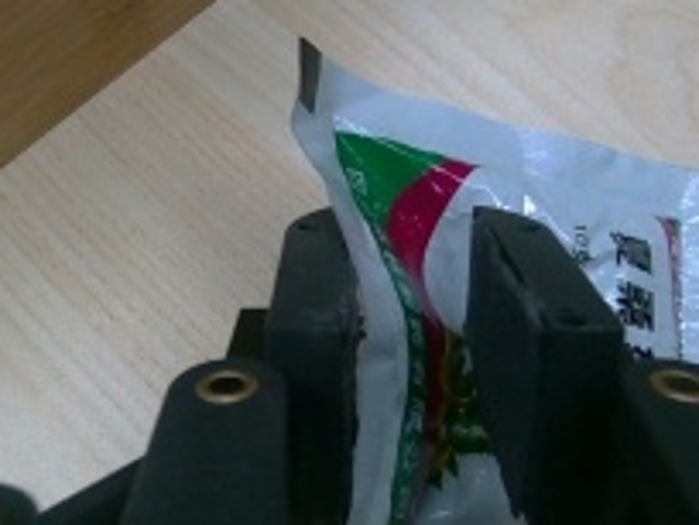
Locate a foil sachet and estimate the distance from the camera (m).
=> column 580, row 193, 0.11 metres
How far is pixel column 49, row 262 from where the picture was taken (m)? Round it. Reply in plain English.
=> Maybe 0.13 metres.
Tell me the distance between pixel column 628, row 259 and pixel column 697, row 132. (Unit: m) Round it. Reply in plain English.
=> 0.04 metres or so.
